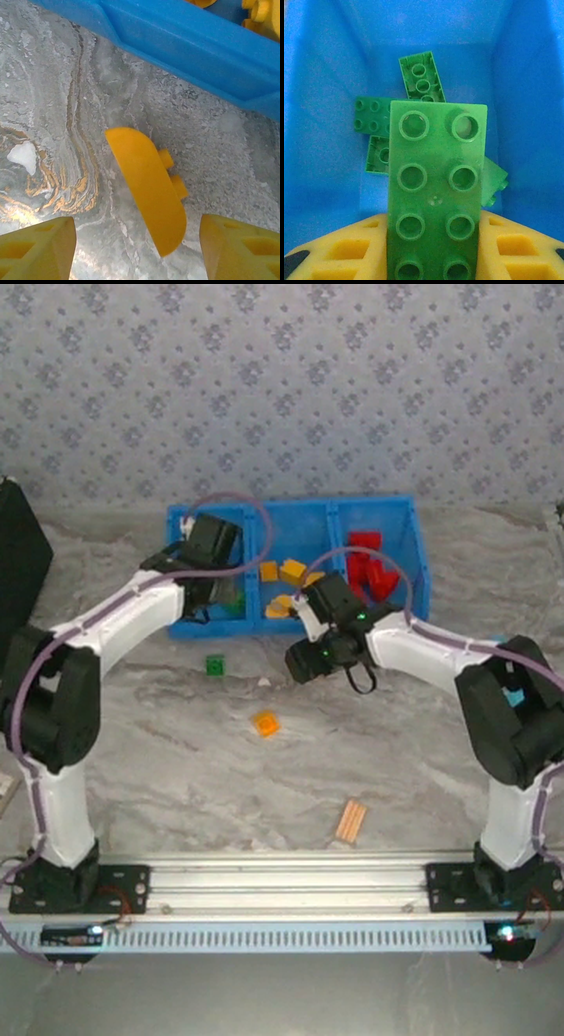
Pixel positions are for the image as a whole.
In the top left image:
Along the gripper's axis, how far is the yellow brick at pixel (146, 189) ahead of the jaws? 0.015 metres more.
